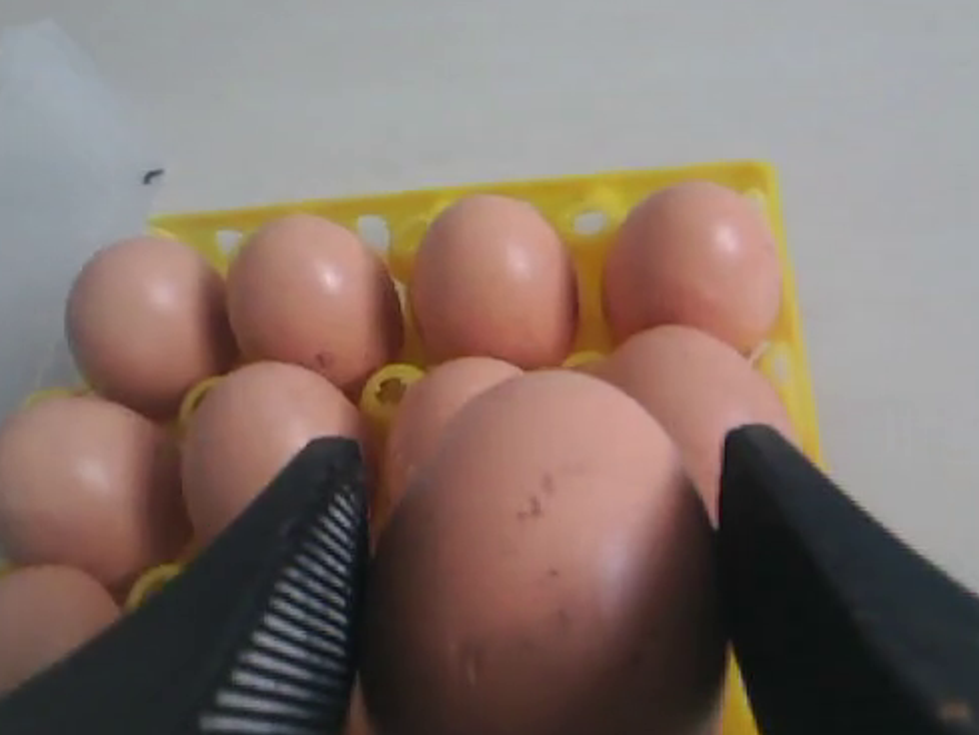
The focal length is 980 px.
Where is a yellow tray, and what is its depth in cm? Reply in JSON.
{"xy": [585, 209], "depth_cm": 25.9}
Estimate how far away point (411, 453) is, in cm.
20.4
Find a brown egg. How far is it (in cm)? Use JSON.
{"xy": [541, 599], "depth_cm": 9.3}
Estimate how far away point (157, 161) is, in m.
0.373
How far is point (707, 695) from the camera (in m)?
0.101
